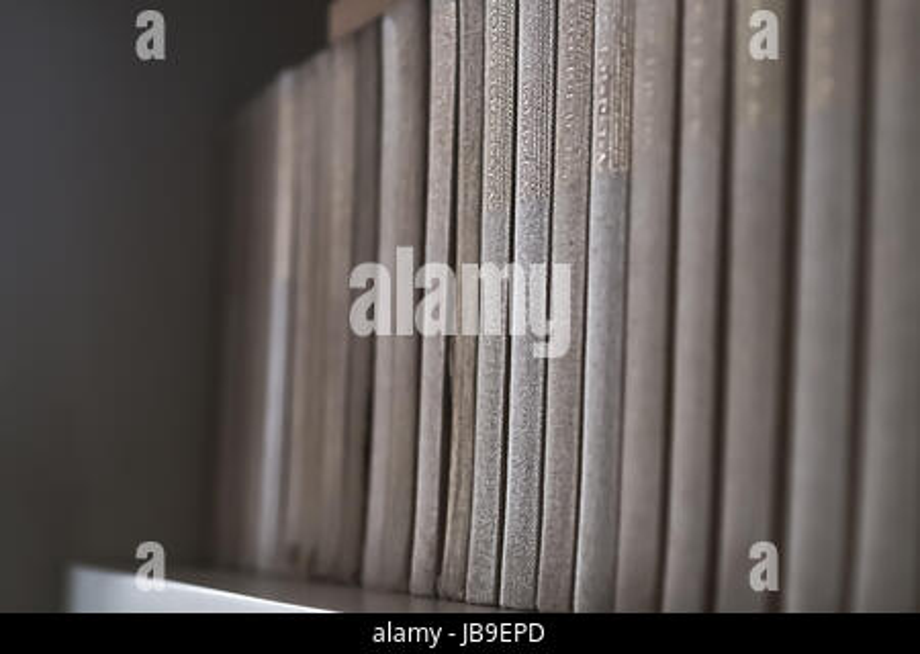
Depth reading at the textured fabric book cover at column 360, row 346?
0.679 meters.
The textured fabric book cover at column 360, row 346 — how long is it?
0.215 meters.
